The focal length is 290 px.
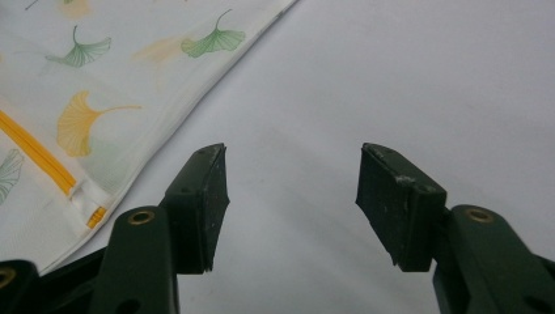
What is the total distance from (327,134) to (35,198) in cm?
19.7

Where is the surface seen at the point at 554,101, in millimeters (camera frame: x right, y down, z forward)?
(160, -32, 163)

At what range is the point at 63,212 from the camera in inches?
7.06

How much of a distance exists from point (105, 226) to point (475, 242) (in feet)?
0.607

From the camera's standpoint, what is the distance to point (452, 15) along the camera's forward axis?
0.678ft

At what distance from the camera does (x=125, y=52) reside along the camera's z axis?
0.246 metres

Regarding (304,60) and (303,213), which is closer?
(303,213)

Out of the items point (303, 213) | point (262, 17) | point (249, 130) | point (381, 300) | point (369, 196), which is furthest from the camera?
point (262, 17)

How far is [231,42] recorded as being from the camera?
0.230 m

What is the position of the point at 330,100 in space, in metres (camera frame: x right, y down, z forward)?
(0.036, -0.038, 0.189)

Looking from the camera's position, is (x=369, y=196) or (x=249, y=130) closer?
(x=369, y=196)

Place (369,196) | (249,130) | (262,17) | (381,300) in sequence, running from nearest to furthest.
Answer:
(369,196) < (381,300) < (249,130) < (262,17)

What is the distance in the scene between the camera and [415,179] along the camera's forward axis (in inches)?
3.02

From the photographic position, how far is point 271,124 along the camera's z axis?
0.188 m

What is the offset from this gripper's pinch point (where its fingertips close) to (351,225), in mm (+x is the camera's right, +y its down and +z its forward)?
(30, 30, 37)

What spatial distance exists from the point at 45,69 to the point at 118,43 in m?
0.068

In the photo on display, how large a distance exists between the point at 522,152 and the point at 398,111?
67 mm

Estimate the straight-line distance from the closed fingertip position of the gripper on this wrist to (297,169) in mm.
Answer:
57

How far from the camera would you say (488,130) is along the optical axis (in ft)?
0.531

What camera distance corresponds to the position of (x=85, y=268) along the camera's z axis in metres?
0.064

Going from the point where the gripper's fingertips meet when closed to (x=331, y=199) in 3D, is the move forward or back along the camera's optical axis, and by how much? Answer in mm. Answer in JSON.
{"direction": "forward", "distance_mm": 45}

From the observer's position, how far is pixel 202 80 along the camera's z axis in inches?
8.45

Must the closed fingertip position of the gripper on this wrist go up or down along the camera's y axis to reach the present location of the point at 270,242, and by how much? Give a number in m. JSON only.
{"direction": "down", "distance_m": 0.039}

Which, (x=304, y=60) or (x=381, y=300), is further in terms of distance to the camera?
(x=304, y=60)

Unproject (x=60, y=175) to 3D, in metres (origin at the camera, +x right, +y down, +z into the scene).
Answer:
(-0.147, 0.013, 0.192)

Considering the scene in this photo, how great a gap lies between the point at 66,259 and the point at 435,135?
228mm

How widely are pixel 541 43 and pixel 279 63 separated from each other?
0.170m
